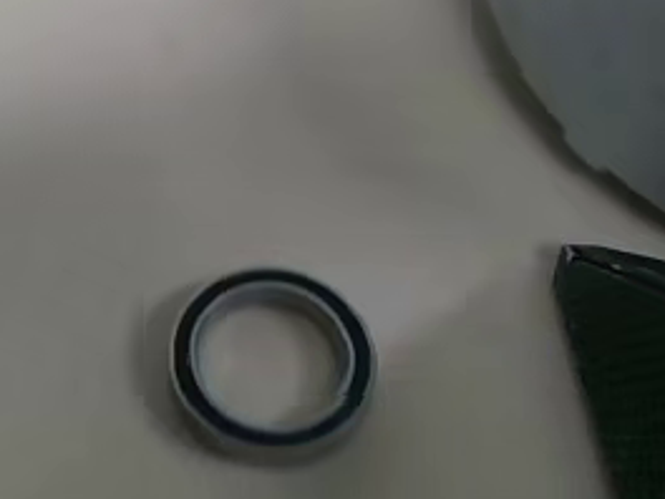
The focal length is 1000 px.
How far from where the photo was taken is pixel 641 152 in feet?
0.359

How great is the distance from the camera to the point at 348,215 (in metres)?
0.111

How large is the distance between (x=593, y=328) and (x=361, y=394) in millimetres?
23

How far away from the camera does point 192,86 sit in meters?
0.118

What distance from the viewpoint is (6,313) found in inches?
3.91

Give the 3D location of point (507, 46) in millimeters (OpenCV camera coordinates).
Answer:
(20, -24, 122)

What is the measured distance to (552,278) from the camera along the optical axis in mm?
111

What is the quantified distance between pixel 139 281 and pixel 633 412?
48 millimetres

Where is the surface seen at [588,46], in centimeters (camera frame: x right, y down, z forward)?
(2.6, -2.1, 10.8)

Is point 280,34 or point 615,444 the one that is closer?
point 615,444

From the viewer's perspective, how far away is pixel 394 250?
11.0 cm

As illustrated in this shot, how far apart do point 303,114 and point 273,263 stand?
0.021 meters

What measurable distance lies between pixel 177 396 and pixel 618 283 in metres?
0.042

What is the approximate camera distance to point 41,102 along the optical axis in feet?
0.375

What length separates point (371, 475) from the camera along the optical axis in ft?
0.317

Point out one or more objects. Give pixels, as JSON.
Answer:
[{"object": "small washer ring", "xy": [270, 364]}]

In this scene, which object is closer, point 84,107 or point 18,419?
point 18,419

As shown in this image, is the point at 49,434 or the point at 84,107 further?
the point at 84,107
